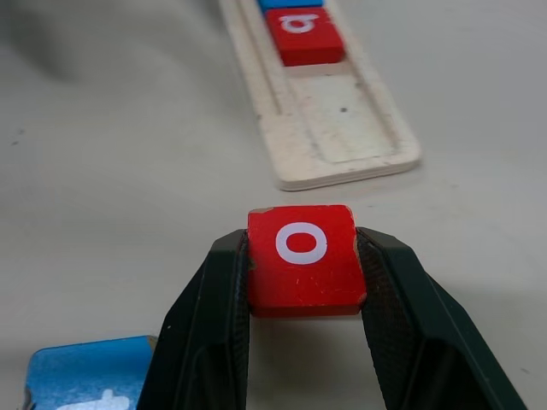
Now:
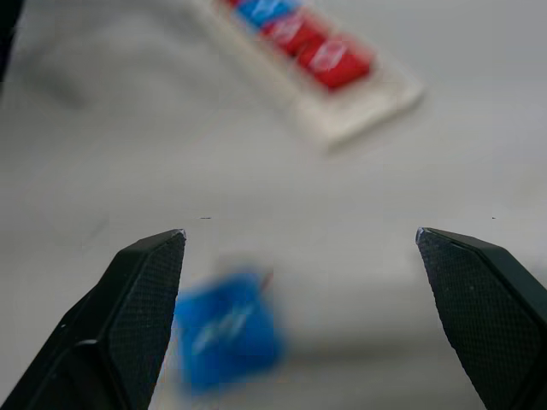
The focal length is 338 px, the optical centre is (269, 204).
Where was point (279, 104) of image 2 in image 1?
[254, 137]
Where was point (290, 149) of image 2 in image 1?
[248, 202]
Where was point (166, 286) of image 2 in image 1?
on the gripper
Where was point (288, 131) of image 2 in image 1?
[254, 175]
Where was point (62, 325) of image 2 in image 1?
on the gripper
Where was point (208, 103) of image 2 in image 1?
[171, 109]
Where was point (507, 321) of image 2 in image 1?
on the gripper
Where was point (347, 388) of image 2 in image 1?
out of view
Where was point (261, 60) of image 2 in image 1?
[251, 72]
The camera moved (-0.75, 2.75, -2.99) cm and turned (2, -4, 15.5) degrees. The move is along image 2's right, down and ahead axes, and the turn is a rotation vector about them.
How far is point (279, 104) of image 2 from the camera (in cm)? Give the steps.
Match in image 1: (254, 137)
Lens distortion: small
Without the rotation = (254, 137) rotated by (-2, 4, -15.5) degrees = (262, 152)
Disparity in y = 152 - 104 = 48 px
Pixels from centre = 152 - 204 = -52 px
Depth = (focal length · move down - pixels from centre · move ahead) / disparity = (338 · 2.75 - (-52) · (-2.99)) / 48 = (929.5 - 155.48) / 48 = 774.02 / 48 = 16.1 cm
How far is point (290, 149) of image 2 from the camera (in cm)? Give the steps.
Match in image 1: (248, 202)
Lens distortion: small
Without the rotation = (248, 202) rotated by (-2, 4, -15.5) degrees = (273, 216)
Disparity in y = 216 - 149 = 67 px
Pixels from centre = 216 - 204 = 12 px
Depth = (focal length · move down - pixels from centre · move ahead) / disparity = (338 · 2.75 - 12 · (-2.99)) / 67 = (929.5 - (-35.88)) / 67 = 965.38 / 67 = 14.4 cm
